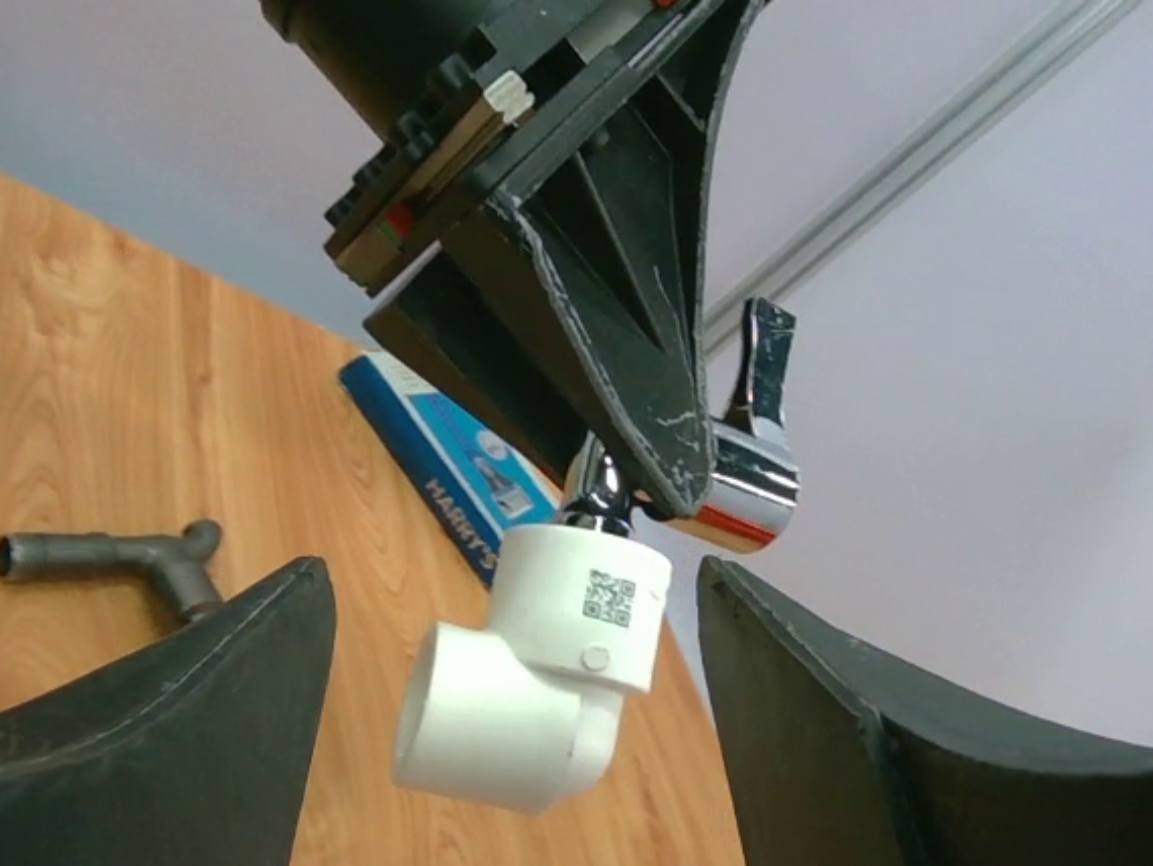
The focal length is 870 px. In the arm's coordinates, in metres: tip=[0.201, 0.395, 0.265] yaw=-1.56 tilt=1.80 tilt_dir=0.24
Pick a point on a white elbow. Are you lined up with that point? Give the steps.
White elbow: at (535, 678)
Where the gripper would land, going straight down: below the image
Gap right in the image ≈ 0.026 m
Gap up in the image ≈ 0.009 m
Image right, in the arm's axes = (cos(yaw), sin(yaw)) = (cos(-1.56), sin(-1.56)) = (0.011, -1.000)
Image up, in the arm's axes = (-sin(yaw), cos(yaw)) = (1.000, 0.011)
Move = gap right · image right + gap up · image up = 0.026 · (0.011, -1.000) + 0.009 · (1.000, 0.011) = (0.009, -0.026) m
New position = tip + move = (0.201, 0.395) + (0.009, -0.026) = (0.210, 0.369) m
Distance to move = √(0.009² + (-0.026)²) = 0.028 m
Lined up (within 0.02 m)? 0.028 ≥ 0.02, so no
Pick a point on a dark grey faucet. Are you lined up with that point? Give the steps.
Dark grey faucet: at (110, 557)
Where the gripper would land, going straight down: below the image
Gap right in the image ≈ -0.037 m
Gap up in the image ≈ 0.189 m
Image right, in the arm's axes = (cos(yaw), sin(yaw)) = (cos(-1.56), sin(-1.56)) = (0.011, -1.000)
Image up, in the arm's axes = (-sin(yaw), cos(yaw)) = (1.000, 0.011)
Move = gap right · image right + gap up · image up = -0.037 · (0.011, -1.000) + 0.189 · (1.000, 0.011) = (0.189, 0.039) m
New position = tip + move = (0.201, 0.395) + (0.189, 0.039) = (0.390, 0.434) m
Distance to move = √(0.189² + 0.039²) = 0.193 m
Lined up (within 0.02 m)? 0.193 ≥ 0.02, so no
